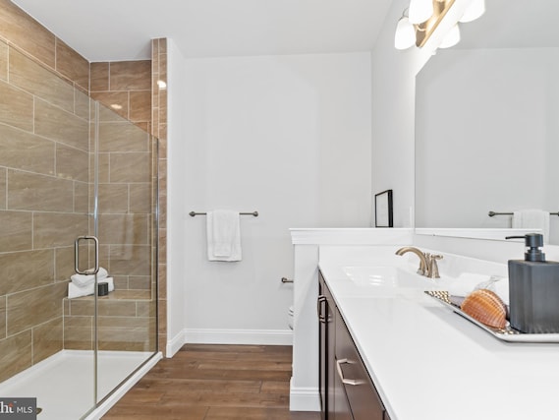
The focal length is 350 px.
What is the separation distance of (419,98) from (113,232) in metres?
2.00

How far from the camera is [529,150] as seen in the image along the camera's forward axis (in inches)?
37.2

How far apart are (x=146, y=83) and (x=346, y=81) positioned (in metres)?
1.70

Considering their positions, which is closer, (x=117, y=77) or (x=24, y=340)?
(x=24, y=340)

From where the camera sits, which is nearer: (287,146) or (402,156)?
(402,156)

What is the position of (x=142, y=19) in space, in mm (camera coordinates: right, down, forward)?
(-948, -1324, 2453)

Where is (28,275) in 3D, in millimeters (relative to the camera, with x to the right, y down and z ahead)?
(-1235, 325, 1747)

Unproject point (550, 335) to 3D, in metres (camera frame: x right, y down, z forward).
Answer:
(0.50, 0.23, 0.64)

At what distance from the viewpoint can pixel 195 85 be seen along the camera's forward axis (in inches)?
118

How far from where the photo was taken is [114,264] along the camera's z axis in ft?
7.63

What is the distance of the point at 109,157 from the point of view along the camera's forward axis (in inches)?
89.6

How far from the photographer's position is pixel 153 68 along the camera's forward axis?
2.70 metres

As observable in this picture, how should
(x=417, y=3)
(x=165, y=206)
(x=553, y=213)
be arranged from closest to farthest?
(x=553, y=213)
(x=417, y=3)
(x=165, y=206)

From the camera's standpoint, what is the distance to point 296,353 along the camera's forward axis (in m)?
1.87

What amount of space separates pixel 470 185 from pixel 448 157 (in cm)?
22

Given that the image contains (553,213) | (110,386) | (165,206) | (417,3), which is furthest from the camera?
(165,206)

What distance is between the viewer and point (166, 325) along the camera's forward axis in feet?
8.61

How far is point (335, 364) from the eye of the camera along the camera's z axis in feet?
3.79

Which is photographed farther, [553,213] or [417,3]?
[417,3]

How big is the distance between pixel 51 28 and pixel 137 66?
25.5 inches

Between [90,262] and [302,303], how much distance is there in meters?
1.26

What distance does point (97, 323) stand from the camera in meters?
2.15

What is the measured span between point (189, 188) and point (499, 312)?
258cm
